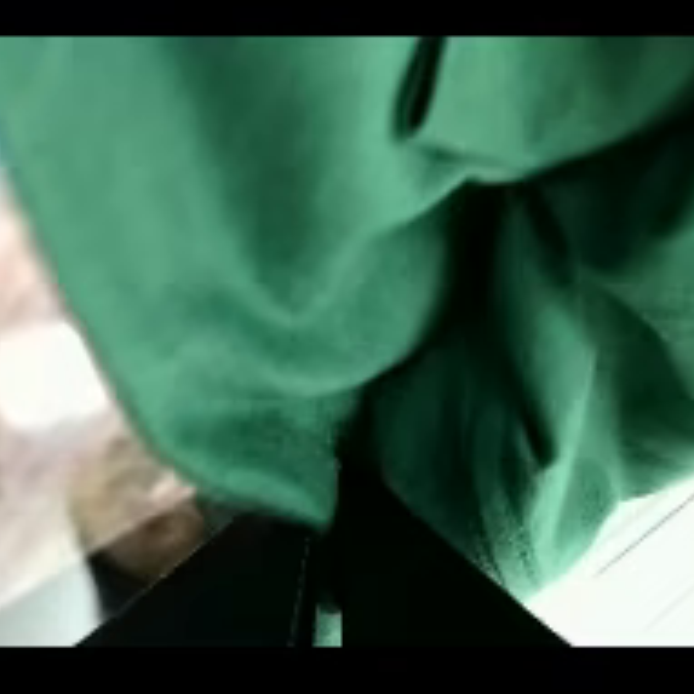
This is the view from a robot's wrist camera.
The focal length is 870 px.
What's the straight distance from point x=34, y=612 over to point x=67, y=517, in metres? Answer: 0.028 metres
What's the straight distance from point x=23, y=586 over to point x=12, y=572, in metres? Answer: 0.006 metres
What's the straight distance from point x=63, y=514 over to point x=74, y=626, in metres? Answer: 0.037 metres
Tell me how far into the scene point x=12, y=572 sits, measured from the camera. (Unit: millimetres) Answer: 176 millimetres
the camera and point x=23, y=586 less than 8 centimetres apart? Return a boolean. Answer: false
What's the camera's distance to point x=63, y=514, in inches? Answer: 6.8 inches
